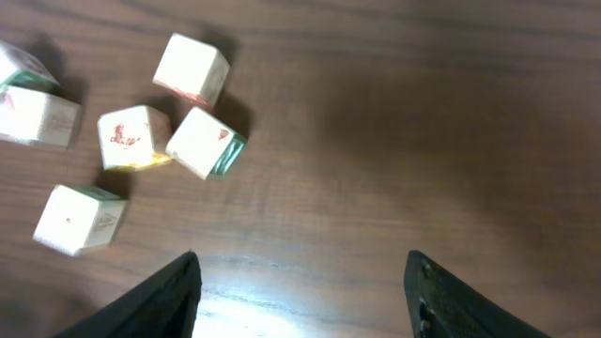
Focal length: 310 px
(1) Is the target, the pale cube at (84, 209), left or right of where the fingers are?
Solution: left
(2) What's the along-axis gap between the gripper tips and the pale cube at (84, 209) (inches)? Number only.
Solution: 3.1
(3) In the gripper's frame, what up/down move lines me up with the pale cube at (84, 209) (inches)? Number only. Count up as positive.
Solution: -1.0
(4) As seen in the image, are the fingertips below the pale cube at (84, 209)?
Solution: yes
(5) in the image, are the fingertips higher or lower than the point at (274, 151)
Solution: lower
